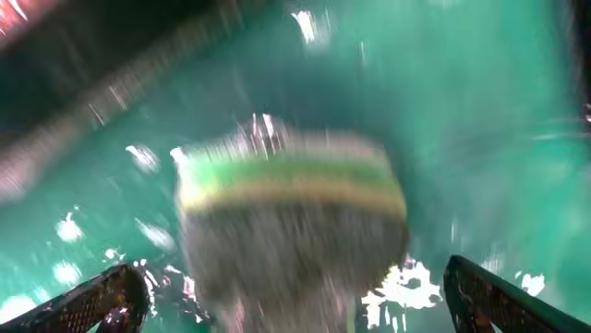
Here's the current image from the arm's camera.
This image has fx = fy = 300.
Report the distance the loose sponge lies ahead of the fingertips along the gripper's heading. Tell me briefly.
0.7 centimeters from the fingertips.
From what the wrist cam shows, up or down to be dead-on the loose sponge? Tell me briefly.
The gripper should go up.
